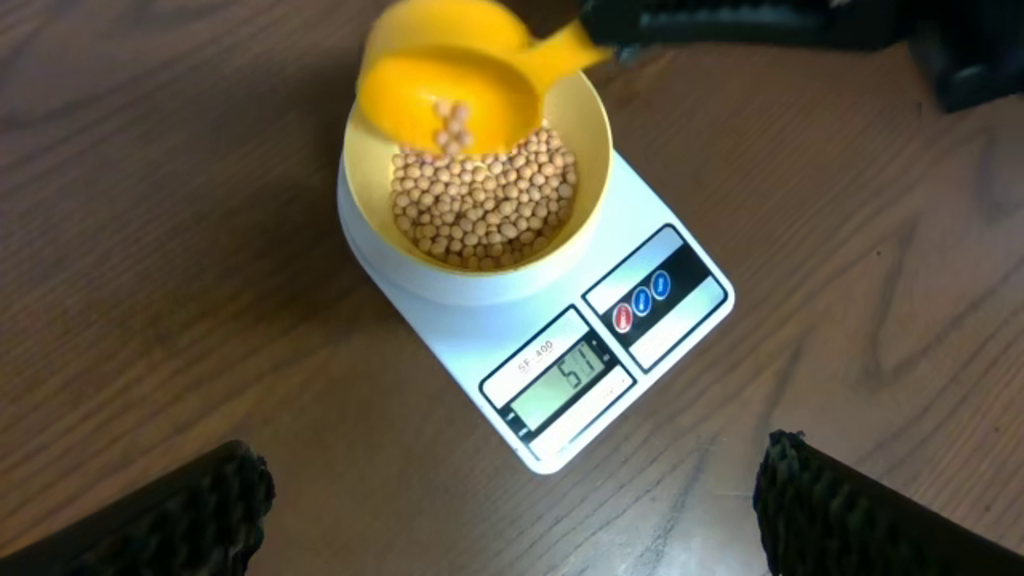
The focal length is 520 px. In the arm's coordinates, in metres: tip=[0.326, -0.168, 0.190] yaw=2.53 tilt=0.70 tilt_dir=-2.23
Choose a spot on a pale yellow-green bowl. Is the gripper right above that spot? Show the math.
Pale yellow-green bowl: pixel (573, 111)
Going straight down, the gripper lands at: (497, 437)
Offset right in the picture ≈ 0.032 m
Offset up in the picture ≈ 0.156 m
Picture right, in the arm's axes = (cos(yaw), sin(yaw)) = (cos(2.53), sin(2.53)) = (-0.819, 0.574)
Picture up, in the arm's axes = (-sin(yaw), cos(yaw)) = (-0.574, -0.819)
Move = offset right · picture right + offset up · picture up = 0.032 · (-0.819, 0.574) + 0.156 · (-0.574, -0.819) = (-0.116, -0.109) m
Goal = tip + move = (0.326, -0.168) + (-0.116, -0.109) = (0.210, -0.277) m
Distance to move = √((-0.116)² + (-0.109)²) = 0.159 m
Lined up (within 0.02 m)? 0.159 ≥ 0.02, so no
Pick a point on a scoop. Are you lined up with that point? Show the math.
Scoop: pixel (453, 48)
Going straight down, the gripper lands at: (497, 437)
Offset right in the picture ≈ -0.019 m
Offset up in the picture ≈ 0.121 m
Picture right, in the arm's axes = (cos(yaw), sin(yaw)) = (cos(2.53), sin(2.53)) = (-0.819, 0.574)
Picture up, in the arm's axes = (-sin(yaw), cos(yaw)) = (-0.574, -0.819)
Move = offset right · picture right + offset up · picture up = -0.019 · (-0.819, 0.574) + 0.121 · (-0.574, -0.819) = (-0.054, -0.110) m
Goal = tip + move = (0.326, -0.168) + (-0.054, -0.110) = (0.272, -0.278) m
Distance to move = √((-0.054)² + (-0.110)²) = 0.123 m
Lined up (within 0.02 m)? 0.123 ≥ 0.02, so no
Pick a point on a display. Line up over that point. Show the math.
Display: pixel (578, 367)
Going straight down, the gripper lands at: (497, 437)
Offset right in the picture ≈ 0.042 m
Offset up in the picture ≈ 0.037 m
Picture right, in the arm's axes = (cos(yaw), sin(yaw)) = (cos(2.53), sin(2.53)) = (-0.819, 0.574)
Picture up, in the arm's axes = (-sin(yaw), cos(yaw)) = (-0.574, -0.819)
Move = offset right · picture right + offset up · picture up = 0.042 · (-0.819, 0.574) + 0.037 · (-0.574, -0.819) = (-0.056, -0.006) m
Goal = tip + move = (0.326, -0.168) + (-0.056, -0.006) = (0.270, -0.174) m
Distance to move = √((-0.056)² + (-0.006)²) = 0.056 m
Lined up to begin with (within 0.02 m)? 0.056 ≥ 0.02, so no
